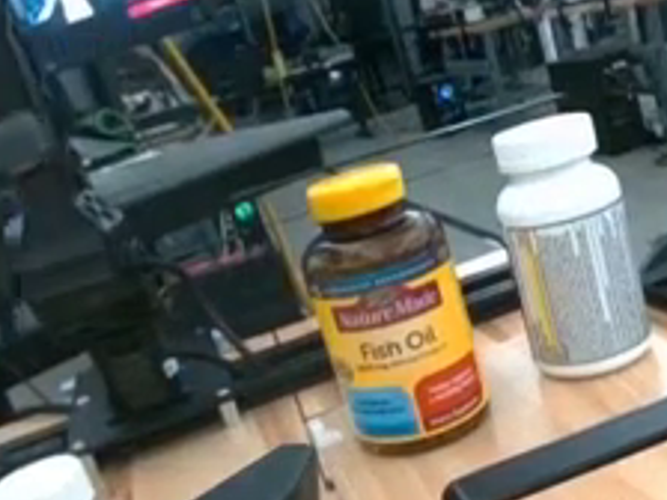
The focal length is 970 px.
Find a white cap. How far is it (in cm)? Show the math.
Location: (552, 141)
Edges: (494, 156), (593, 131)
Apparent size = sqrt((593 - 494)^2 + (156 - 131)^2) = 102 px
True size: about 5.4 cm
Depth = focal length * true size / apparent size = 970 * 5.4 / 102 = 51.4 cm
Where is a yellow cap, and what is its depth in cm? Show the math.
Location: (361, 191)
Edges: (309, 208), (400, 178)
Apparent size = sqrt((400 - 309)^2 + (208 - 178)^2) = 96 px
True size: about 4.6 cm
Depth = focal length * true size / apparent size = 970 * 4.6 / 96 = 46.5 cm
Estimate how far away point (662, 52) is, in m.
4.159
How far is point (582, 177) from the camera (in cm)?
50.0
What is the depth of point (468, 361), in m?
0.490
